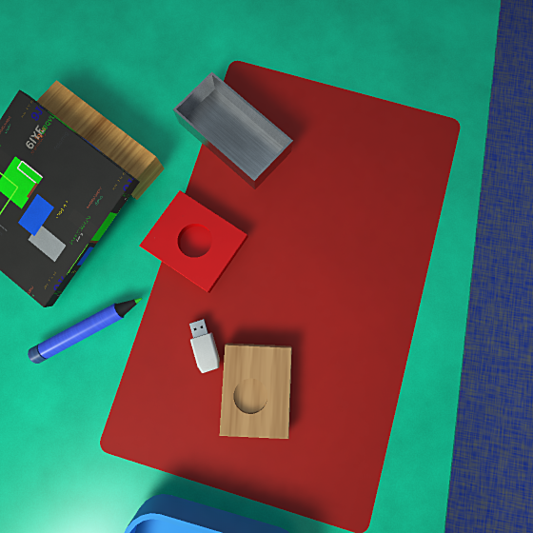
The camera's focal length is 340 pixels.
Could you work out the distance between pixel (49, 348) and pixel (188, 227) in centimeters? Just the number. 14.2
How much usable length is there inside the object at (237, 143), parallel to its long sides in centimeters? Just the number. 8.8
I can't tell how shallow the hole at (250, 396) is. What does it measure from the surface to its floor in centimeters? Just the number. 0.3
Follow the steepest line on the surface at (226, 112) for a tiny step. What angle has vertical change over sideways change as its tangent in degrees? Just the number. 0
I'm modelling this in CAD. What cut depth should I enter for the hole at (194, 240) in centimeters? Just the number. 0.9
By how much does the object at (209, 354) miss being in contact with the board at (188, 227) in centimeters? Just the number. 2.1
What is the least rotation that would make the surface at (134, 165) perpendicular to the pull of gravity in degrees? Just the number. 0
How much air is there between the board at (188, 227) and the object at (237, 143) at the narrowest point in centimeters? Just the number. 3.8
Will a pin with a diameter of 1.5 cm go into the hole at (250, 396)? yes
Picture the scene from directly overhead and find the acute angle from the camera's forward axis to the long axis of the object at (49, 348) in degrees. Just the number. 60
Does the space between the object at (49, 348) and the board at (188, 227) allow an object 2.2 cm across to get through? yes
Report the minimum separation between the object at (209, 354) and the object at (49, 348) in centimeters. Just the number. 4.3
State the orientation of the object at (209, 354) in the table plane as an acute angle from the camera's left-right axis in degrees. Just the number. 72
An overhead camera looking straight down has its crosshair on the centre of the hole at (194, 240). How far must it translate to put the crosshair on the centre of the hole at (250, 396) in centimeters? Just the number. 12.9
